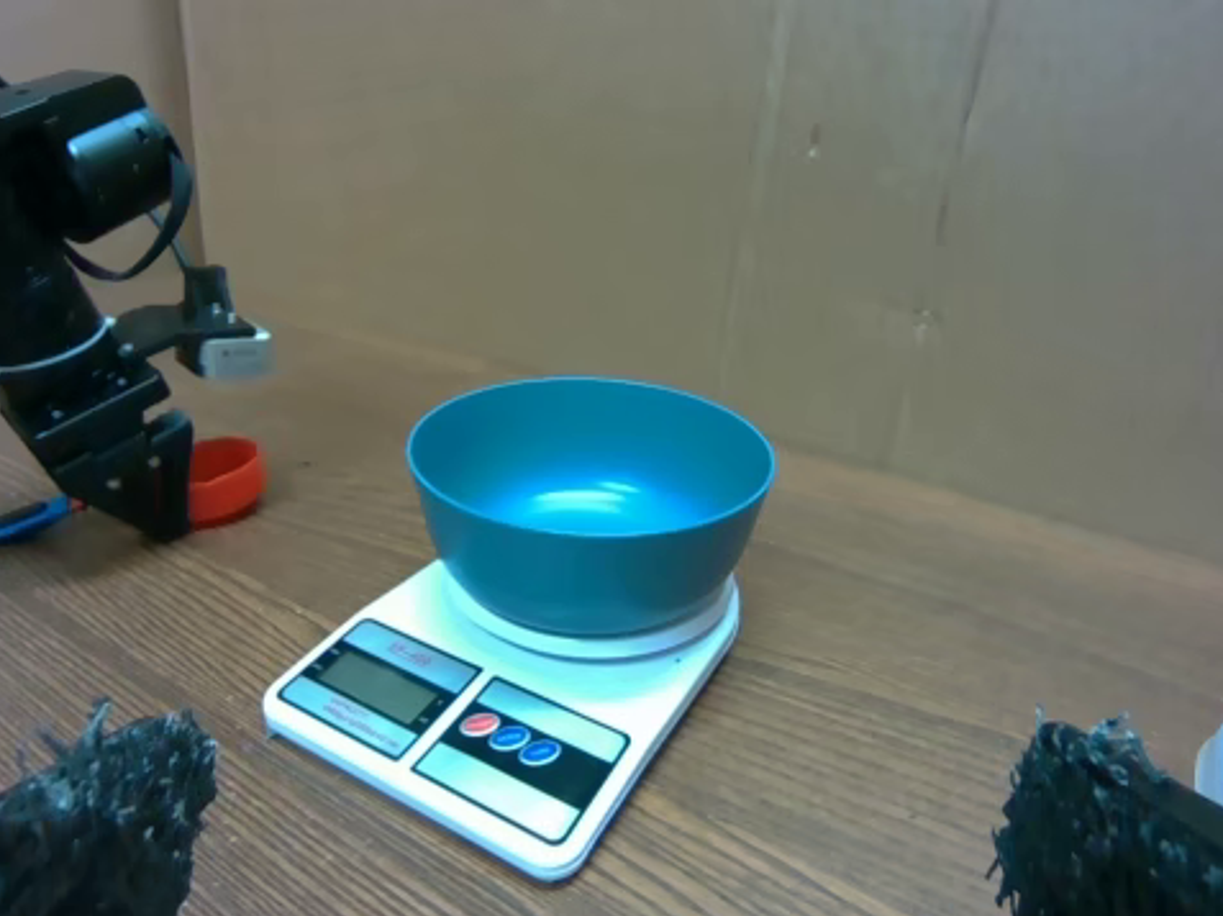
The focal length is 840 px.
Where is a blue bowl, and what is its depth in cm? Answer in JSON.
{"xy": [593, 478], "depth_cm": 46.1}
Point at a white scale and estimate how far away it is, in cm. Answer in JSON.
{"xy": [503, 722], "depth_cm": 33.3}
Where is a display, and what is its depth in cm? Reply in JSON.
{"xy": [360, 678], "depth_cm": 35.1}
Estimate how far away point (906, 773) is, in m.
0.349
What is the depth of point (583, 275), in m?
0.713
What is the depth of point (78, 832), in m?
0.073
